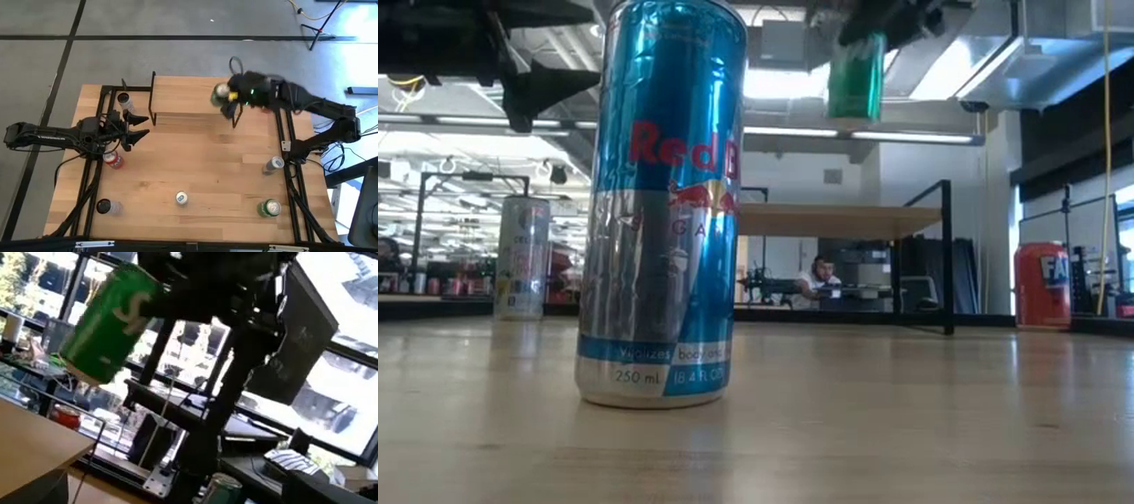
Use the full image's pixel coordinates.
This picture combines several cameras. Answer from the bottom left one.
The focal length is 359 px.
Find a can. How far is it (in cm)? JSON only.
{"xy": [109, 319], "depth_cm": 35.0}
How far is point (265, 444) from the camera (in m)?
1.363
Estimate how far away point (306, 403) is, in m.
3.455
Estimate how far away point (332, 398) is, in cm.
339.9
